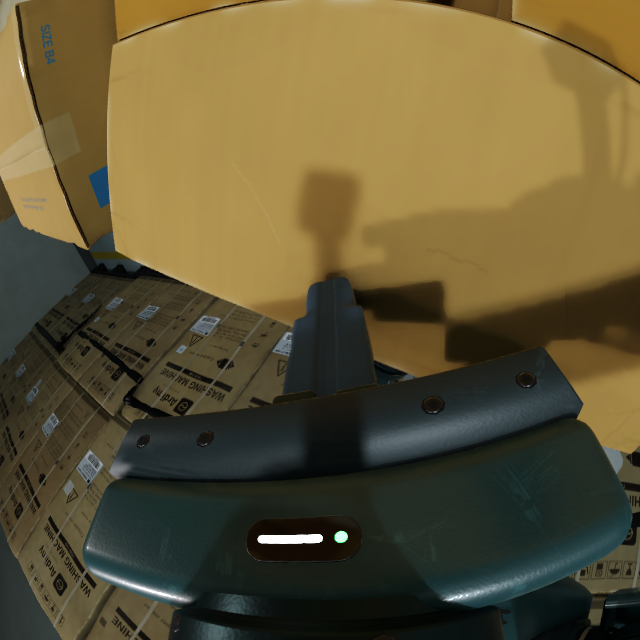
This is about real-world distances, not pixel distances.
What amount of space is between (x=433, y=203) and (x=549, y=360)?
0.083 m

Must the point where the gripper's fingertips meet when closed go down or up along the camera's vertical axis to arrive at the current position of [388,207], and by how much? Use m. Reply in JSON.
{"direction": "up", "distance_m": 0.036}

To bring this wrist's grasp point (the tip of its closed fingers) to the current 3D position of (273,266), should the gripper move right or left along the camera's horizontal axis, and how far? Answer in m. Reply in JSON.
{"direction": "left", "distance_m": 0.031}

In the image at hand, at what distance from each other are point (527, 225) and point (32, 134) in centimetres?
51.4

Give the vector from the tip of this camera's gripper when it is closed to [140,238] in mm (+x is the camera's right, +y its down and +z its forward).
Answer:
(-139, -49, 48)

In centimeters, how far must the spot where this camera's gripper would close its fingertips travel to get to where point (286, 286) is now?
2.9

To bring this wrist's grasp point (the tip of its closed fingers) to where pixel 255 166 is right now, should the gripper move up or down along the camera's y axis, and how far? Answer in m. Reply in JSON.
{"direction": "up", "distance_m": 0.064}

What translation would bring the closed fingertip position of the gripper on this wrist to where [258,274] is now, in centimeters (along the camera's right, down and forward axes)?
(-4.0, -1.4, 1.8)

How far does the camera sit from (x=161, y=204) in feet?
0.577

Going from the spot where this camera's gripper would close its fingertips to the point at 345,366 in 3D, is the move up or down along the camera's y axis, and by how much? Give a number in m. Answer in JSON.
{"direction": "down", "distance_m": 0.025}

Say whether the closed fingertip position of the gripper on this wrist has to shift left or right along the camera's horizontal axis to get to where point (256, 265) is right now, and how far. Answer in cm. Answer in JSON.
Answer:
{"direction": "left", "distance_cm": 4.1}

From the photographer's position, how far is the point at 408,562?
33 mm

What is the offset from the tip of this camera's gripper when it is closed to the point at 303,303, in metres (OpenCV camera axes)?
(-0.015, 0.002, 0.015)

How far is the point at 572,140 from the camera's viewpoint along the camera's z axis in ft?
0.252

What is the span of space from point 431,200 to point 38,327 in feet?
11.167

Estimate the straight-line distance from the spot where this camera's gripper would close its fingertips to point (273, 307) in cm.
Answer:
4.2

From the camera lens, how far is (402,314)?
0.479ft

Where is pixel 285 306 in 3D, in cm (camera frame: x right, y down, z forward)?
(-1.9, -0.8, 17.3)

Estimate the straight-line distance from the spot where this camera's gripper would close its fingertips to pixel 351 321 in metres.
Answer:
0.043

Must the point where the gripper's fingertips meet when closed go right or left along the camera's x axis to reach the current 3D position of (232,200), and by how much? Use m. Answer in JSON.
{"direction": "left", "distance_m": 0.053}
